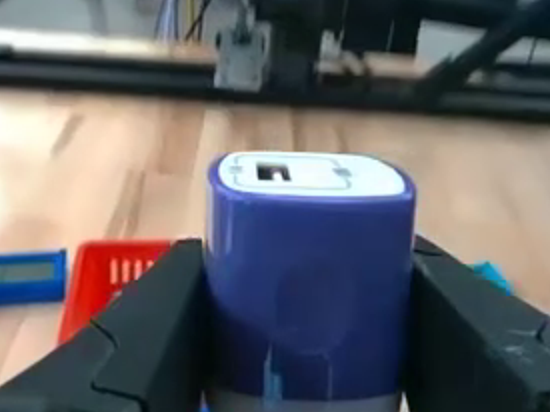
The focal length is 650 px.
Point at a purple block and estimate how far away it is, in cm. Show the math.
Location: (311, 213)
Edges: (213, 293), (407, 299)
Apparent size = sqrt((407 - 213)^2 + (299 - 293)^2) = 194 px
Actual size ≈ 2.6 cm
Depth = focal length * actual size / apparent size = 650 * 2.6 / 194 = 8.7 cm
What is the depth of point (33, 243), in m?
0.460
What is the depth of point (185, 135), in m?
0.620
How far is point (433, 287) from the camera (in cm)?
8.4
